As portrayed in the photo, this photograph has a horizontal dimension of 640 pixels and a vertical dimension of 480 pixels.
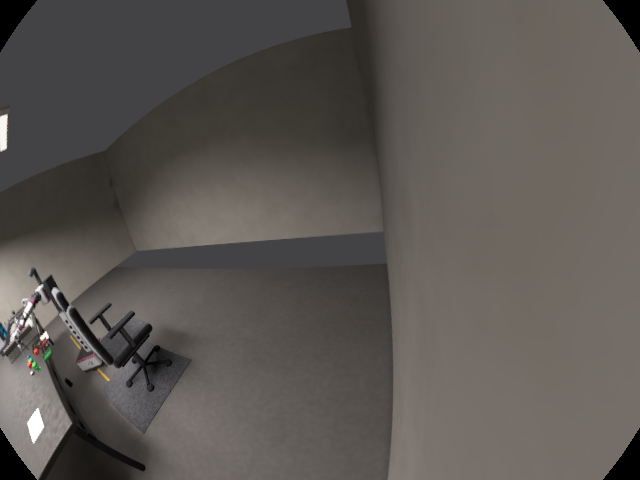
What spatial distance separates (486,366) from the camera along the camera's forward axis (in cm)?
13.5

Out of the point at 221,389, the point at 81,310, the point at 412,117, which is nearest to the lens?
the point at 412,117

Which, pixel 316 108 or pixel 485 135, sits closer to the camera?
pixel 485 135

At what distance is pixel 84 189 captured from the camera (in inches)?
140.97

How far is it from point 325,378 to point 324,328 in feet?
1.798

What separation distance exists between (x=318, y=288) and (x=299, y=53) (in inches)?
135.56

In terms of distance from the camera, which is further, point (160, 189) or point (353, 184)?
point (160, 189)

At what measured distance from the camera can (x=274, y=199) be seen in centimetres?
379.1

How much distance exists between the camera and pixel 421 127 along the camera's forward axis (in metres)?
0.324

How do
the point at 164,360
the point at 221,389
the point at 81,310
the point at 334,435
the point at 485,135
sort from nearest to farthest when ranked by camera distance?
the point at 485,135, the point at 334,435, the point at 221,389, the point at 164,360, the point at 81,310

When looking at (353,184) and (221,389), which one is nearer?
(221,389)

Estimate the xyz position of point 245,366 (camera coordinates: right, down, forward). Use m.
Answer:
(-0.652, 1.107, 1.667)

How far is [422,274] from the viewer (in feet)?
1.525

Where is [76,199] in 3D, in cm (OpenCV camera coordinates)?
(-655.3, -109.0, 334.5)

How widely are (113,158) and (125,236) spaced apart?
241.6 centimetres

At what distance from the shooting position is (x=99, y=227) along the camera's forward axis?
4.150 meters

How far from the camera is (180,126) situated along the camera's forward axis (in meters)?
3.458

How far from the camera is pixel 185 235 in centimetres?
464.7

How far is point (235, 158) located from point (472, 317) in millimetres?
4070

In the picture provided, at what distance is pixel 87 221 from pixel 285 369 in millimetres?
6672

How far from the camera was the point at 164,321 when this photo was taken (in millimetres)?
2322

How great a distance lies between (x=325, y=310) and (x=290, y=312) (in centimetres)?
37.5

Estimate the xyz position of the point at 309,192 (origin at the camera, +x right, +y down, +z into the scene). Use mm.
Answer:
(-172, -780, 3610)
